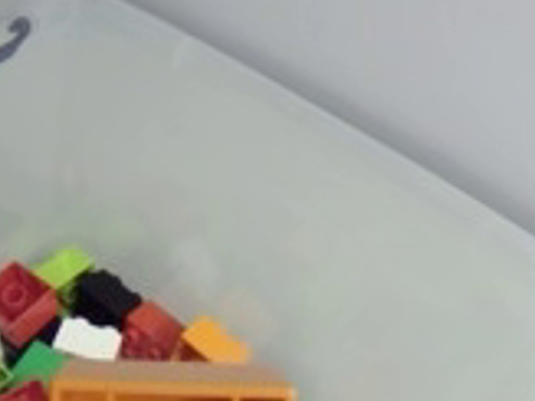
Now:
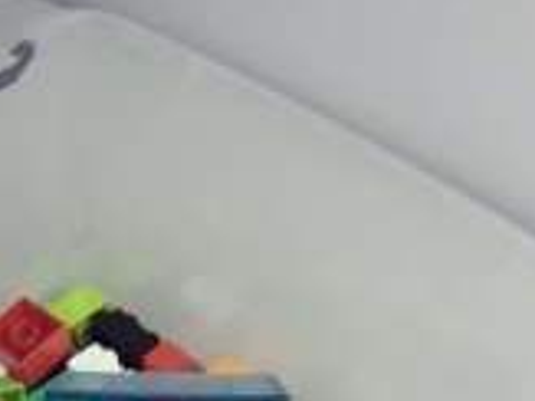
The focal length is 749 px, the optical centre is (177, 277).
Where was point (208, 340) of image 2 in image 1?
[187, 299]
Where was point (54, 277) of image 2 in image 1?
[41, 239]
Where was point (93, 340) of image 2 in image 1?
[80, 302]
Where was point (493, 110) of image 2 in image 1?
[461, 84]
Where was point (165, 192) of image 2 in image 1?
[151, 162]
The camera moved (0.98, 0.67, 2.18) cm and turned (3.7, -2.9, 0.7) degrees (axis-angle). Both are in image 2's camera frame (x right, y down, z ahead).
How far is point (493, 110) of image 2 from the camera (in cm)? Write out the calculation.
Match in image 1: (461, 84)
Lens distortion: too large to triangulate
Depth by eye: about 47.0 cm
